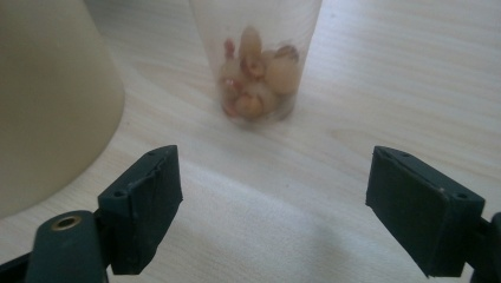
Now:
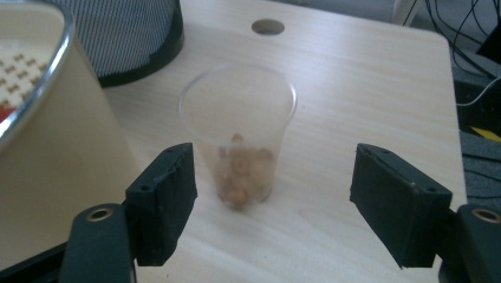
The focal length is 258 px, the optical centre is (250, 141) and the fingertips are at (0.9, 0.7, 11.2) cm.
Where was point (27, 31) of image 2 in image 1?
out of view
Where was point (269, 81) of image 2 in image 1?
out of view
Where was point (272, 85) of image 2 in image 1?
out of view
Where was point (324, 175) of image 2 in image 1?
[363, 90]
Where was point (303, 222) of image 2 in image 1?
[336, 144]
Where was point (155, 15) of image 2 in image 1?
out of view
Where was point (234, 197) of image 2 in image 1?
[245, 107]
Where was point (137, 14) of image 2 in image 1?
out of view
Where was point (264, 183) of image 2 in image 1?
[286, 90]
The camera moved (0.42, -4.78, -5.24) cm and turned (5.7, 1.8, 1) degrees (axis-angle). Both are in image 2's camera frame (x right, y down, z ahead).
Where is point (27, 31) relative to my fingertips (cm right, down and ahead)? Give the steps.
In image 1: out of view, so can't triangulate
Depth ≈ 15.6 cm
Right of the camera = (x - centre x) · depth / focal length = (27 - 250) · 15.6 / 258 = -13.5 cm
Down from the camera = (y - centre y) · depth / focal length = (31 - 141) · 15.6 / 258 = -6.7 cm
From the fingertips = (right, down, depth) - fingertips = (-13.5, -6.7, 15.6) - (0.9, 0.7, 11.2) = (-14.4, -7.4, 4.4) cm
Between the fingers? no
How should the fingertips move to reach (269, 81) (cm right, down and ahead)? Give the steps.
In image 1: out of view, so can't triangulate
Depth ≈ 16.7 cm
Right of the camera = (x - centre x) · depth / focal length = (269 - 250) · 16.7 / 258 = 1.2 cm
Down from the camera = (y - centre y) · depth / focal length = (81 - 141) · 16.7 / 258 = -3.9 cm
From the fingertips = (right, down, depth) - fingertips = (1.2, -3.9, 16.7) - (0.9, 0.7, 11.2) = (0.3, -4.6, 5.5) cm
Between the fingers? no
